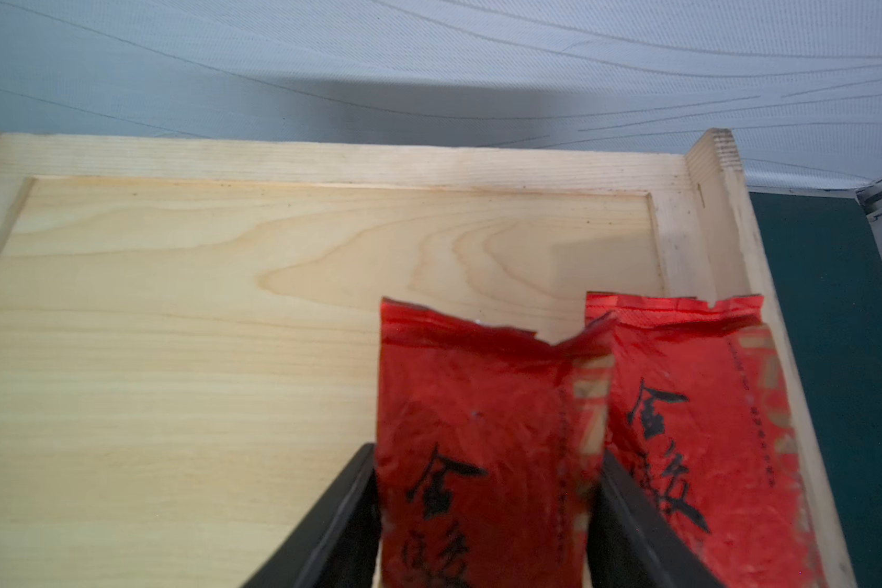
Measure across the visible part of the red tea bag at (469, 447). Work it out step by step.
Physical size ~ 4.7 cm
Edges: (377, 443), (602, 453)
Size in the image = sqrt((602 - 377)**2 + (453 - 443)**2) = 225 px
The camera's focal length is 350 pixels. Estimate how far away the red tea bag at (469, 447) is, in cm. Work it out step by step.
Distance = focal length * physical size / size in the image = 350 * 4.7 / 225 = 7.3 cm
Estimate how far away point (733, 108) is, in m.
0.33
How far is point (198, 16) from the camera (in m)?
0.27
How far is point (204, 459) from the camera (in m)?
0.11
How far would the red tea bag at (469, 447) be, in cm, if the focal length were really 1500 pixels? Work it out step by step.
Distance = focal length * physical size / size in the image = 1500 * 4.7 / 225 = 31.3 cm
